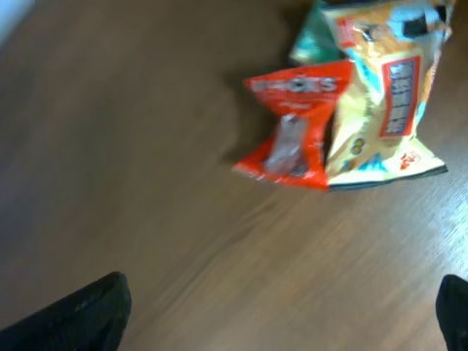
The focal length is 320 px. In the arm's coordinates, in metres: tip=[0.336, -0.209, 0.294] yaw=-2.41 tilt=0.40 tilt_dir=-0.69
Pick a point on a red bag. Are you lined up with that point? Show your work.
Red bag: pixel (300, 92)
Where the gripper would land: (298, 194)
Gap right in the image: about 0.002 m
Gap up in the image: about 0.116 m
Image right, in the arm's axes = (cos(yaw), sin(yaw)) = (cos(-2.41), sin(-2.41)) = (-0.744, -0.668)
Image up, in the arm's axes = (-sin(yaw), cos(yaw)) = (0.668, -0.744)
Move = gap right * image right + gap up * image up = 0.002 * (-0.744, -0.668) + 0.116 * (0.668, -0.744) = (0.076, -0.088) m
Goal = tip + move = (0.336, -0.209) + (0.076, -0.088) = (0.412, -0.297) m
Length of the move = sqrt(0.076^2 + (-0.088)^2) = 0.116 m
Lined up (within 0.02 m)? 0.116 >= 0.02, so no
